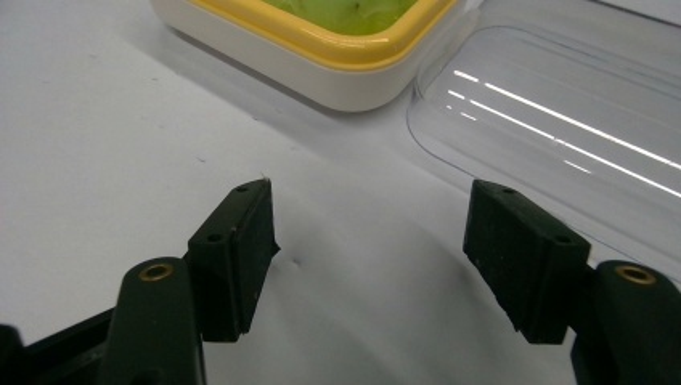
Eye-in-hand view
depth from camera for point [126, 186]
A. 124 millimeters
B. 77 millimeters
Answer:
A
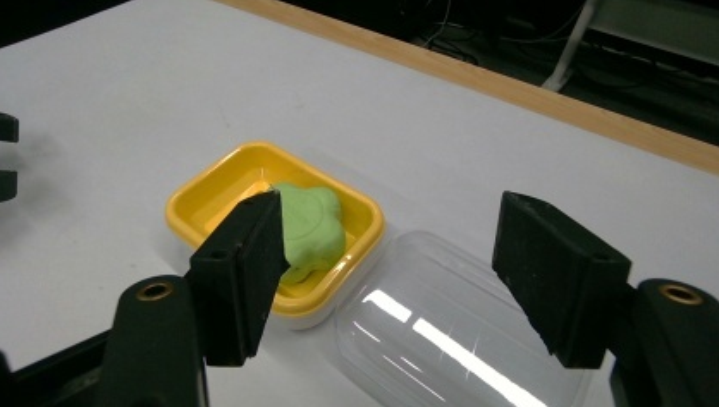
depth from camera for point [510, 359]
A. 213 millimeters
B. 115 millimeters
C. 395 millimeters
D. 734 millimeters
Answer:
A
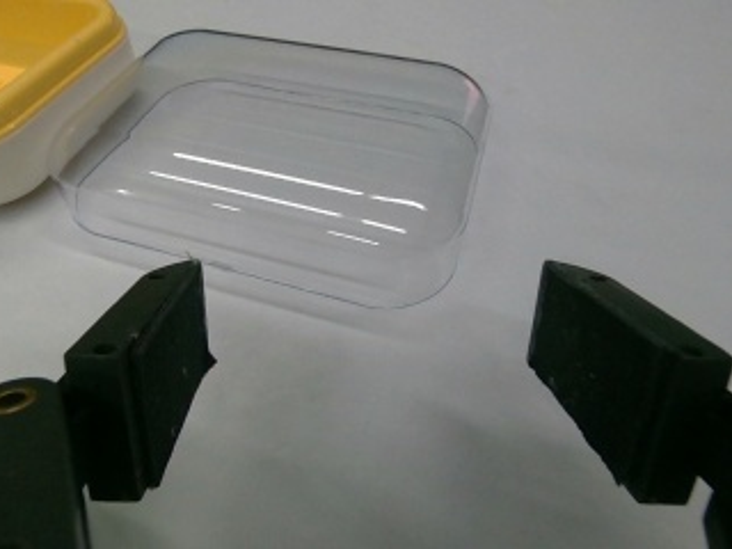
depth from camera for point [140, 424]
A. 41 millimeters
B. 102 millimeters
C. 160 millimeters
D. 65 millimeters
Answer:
D
